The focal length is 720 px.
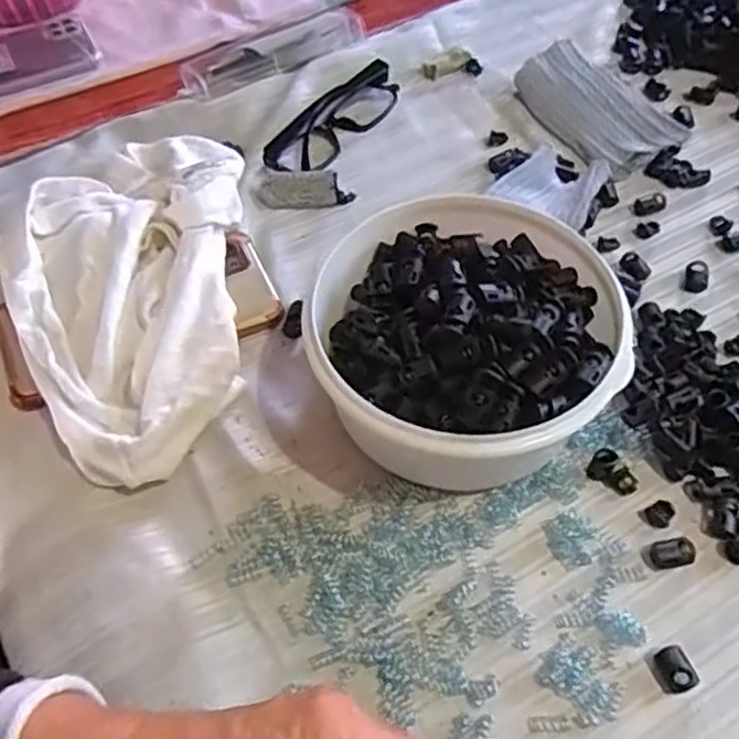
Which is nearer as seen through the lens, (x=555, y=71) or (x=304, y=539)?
(x=304, y=539)

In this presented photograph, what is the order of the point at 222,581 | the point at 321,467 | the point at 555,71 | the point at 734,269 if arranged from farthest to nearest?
1. the point at 555,71
2. the point at 734,269
3. the point at 321,467
4. the point at 222,581

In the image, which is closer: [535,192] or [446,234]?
[446,234]

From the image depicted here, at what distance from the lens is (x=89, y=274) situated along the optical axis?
0.444 metres

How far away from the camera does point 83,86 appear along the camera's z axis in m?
0.641

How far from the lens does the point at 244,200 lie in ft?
1.639

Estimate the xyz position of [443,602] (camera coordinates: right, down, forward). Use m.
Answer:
(0.037, 0.115, 0.356)

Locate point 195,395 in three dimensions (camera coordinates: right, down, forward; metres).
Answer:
(-0.095, 0.014, 0.396)

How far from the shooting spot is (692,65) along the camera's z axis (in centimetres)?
58.8

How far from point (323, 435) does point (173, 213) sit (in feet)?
0.560

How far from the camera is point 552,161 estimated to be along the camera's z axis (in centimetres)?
49.7

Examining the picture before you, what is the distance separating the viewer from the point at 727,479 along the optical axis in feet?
1.259

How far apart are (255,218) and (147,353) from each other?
152 millimetres

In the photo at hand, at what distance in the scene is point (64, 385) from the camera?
398 millimetres

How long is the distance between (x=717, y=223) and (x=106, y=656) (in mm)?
457

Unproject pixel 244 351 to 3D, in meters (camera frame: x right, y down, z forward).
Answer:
(-0.078, -0.011, 0.449)

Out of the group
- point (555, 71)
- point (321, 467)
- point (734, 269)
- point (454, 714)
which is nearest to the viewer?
point (454, 714)

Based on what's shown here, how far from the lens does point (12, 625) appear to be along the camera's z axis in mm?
371

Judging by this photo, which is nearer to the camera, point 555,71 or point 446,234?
point 446,234

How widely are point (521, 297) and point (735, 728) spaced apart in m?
0.221

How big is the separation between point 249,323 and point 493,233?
160 mm

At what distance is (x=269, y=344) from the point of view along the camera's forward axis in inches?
17.77

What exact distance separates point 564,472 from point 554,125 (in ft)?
0.972
